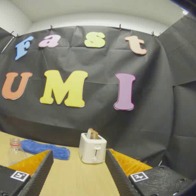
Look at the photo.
Check: the toaster at [92, 148] nearer than 110cm to camera? Answer yes or no.
Yes.
Which is at a greater distance from the camera, pixel [80, 148] or pixel [68, 110]?
Pixel [68, 110].
What's the camera depth reading for pixel [161, 109] (centimetres)?
About 66cm.
Which is nearer to us in this shot, pixel [8, 69] or pixel [125, 84]?
Pixel [125, 84].
